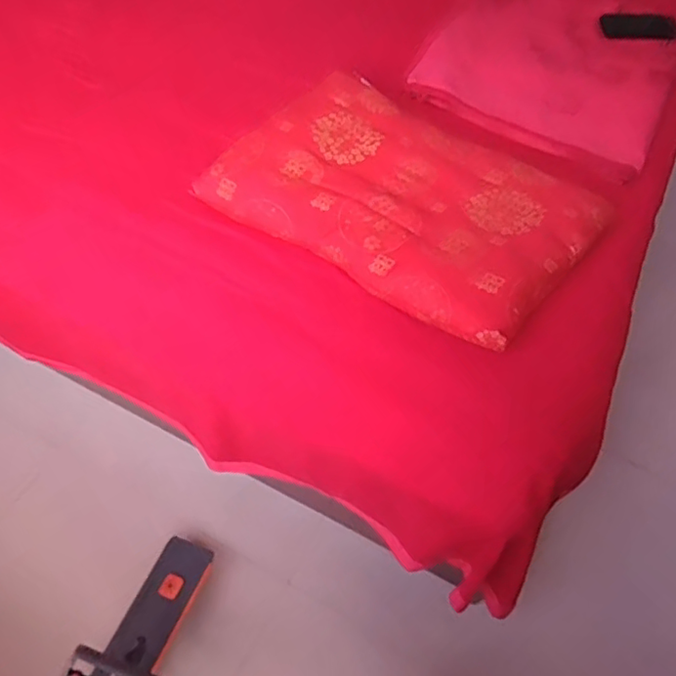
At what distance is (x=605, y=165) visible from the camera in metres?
1.159

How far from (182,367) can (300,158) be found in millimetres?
410

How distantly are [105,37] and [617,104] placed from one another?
110.8 centimetres

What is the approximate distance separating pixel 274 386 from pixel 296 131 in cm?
46.5

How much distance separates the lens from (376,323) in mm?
888

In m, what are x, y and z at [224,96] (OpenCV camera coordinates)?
(-0.225, -0.477, 1.168)

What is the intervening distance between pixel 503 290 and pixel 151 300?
559 millimetres

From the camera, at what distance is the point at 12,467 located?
1452 mm

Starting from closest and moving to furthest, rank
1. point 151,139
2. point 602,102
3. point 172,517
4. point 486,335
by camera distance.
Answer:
point 486,335
point 151,139
point 602,102
point 172,517

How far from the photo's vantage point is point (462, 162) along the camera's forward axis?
103.4 centimetres

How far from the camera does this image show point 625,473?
1.611 metres

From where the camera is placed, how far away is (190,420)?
3.406ft

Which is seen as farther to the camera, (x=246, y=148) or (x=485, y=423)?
(x=246, y=148)

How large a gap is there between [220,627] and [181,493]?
0.973ft

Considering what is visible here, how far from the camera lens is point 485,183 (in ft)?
3.327

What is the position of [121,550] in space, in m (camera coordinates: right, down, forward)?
(-0.509, 0.499, 1.391)

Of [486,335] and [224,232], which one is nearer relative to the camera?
[486,335]

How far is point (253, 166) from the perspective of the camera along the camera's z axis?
101.2cm

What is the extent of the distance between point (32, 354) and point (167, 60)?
0.672 meters

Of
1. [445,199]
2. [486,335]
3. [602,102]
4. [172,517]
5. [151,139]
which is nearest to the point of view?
[486,335]

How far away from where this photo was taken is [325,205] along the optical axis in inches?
38.10

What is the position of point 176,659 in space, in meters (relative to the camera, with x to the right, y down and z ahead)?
(-0.343, 0.683, 1.255)
